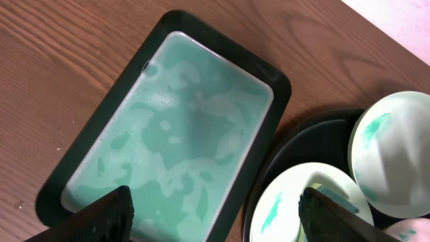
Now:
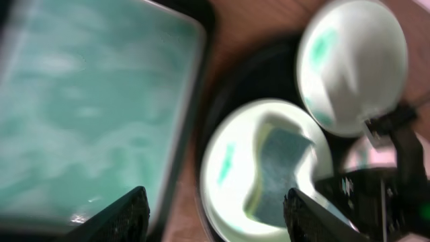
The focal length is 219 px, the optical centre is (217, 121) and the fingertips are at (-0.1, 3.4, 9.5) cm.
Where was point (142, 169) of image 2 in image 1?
[201, 199]
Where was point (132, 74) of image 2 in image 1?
[212, 119]
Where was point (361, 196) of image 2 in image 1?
out of view
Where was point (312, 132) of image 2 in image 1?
[357, 203]
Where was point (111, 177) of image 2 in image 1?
[175, 199]
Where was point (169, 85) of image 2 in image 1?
[239, 134]
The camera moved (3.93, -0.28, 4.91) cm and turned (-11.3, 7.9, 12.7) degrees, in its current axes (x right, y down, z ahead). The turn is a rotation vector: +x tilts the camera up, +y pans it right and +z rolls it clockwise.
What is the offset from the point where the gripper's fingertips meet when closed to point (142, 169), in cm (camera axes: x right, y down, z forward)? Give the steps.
In image 1: (201, 199)
Lens distortion: small
With the camera's turn undone = (201, 199) rotated by (11.3, -7.9, -12.7) degrees = (184, 159)
Disparity in x = 184 - 142 = 42 px
Pixels from centre = 184 - 217 = -33 px
Depth = (focal length · move right - pixels from centre · move ahead) / disparity = (219 · 3.93 - (-33) · 4.91) / 42 = (860.67 - (-162.03)) / 42 = 1022.7 / 42 = 24.4 cm
Right of the camera = (x - centre x) · depth / focal length = (142 - 217) · 24.4 / 219 = -8.4 cm
Down from the camera = (y - centre y) · depth / focal length = (169 - 121) · 24.4 / 219 = 5.3 cm
From the fingertips = (right, down, depth) - fingertips = (-8.4, 5.3, 24.4) - (-0.1, 3.4, 9.5) = (-8.3, 1.9, 14.9) cm
Would the fingertips close on that exact spot? no
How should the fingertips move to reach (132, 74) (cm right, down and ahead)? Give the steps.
In image 1: (212, 119)
Lens distortion: small
With the camera's turn undone = (212, 119) rotated by (11.3, -7.9, -12.7) degrees = (176, 80)
Disparity in x = 176 - 132 = 44 px
Pixels from centre = 176 - 217 = -41 px
Depth = (focal length · move right - pixels from centre · move ahead) / disparity = (219 · 3.93 - (-41) · 4.91) / 44 = (860.67 - (-201.31)) / 44 = 1061.98 / 44 = 24.1 cm
Right of the camera = (x - centre x) · depth / focal length = (132 - 217) · 24.1 / 219 = -9.4 cm
Down from the camera = (y - centre y) · depth / focal length = (74 - 121) · 24.1 / 219 = -5.2 cm
From the fingertips = (right, down, depth) - fingertips = (-9.4, -5.2, 24.1) - (-0.1, 3.4, 9.5) = (-9.3, -8.6, 14.6) cm
Would the fingertips close on that exact spot? no
